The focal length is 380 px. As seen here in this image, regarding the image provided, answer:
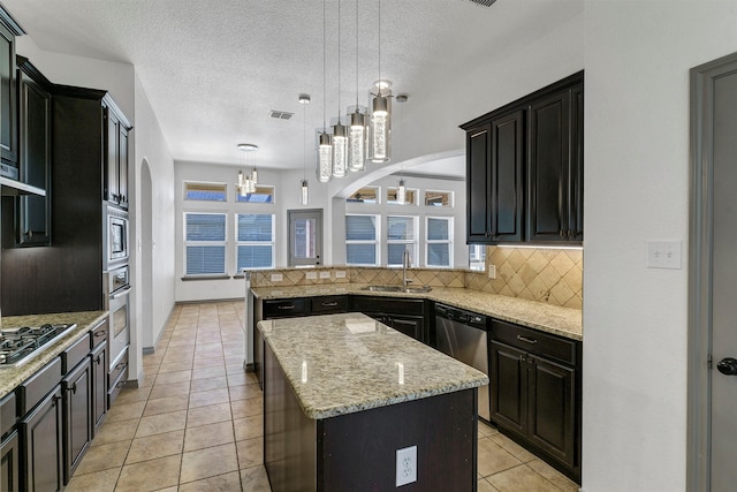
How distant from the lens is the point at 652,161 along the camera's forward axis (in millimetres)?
1773

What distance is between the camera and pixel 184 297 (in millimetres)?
8234

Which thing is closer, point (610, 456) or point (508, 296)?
point (610, 456)

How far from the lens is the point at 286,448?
5.82 feet

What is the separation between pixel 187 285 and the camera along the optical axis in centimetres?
824

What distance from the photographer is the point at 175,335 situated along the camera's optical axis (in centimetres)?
565

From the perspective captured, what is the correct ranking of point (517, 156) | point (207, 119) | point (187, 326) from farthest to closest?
point (187, 326) > point (207, 119) > point (517, 156)

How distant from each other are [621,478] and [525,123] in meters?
2.22

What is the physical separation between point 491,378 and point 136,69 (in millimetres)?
4218

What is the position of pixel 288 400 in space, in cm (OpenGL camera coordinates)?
(-36, -70, -173)

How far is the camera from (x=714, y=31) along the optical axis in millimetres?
1541

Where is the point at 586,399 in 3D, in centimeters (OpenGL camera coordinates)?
(120, -84, -209)

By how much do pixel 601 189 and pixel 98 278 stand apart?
11.0 ft

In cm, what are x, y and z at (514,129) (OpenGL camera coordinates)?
(109, 87, -284)

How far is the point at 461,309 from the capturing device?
3168 millimetres

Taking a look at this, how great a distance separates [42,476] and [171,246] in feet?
19.4

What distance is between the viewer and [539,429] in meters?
2.45

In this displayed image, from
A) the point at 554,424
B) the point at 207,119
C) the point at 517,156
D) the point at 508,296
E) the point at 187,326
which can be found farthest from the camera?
the point at 187,326

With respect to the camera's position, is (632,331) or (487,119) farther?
(487,119)

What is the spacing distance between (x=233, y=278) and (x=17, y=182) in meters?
6.78

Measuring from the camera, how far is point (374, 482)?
1.35 meters

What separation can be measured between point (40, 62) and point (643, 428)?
5136mm

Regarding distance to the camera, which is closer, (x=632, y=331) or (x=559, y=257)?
(x=632, y=331)
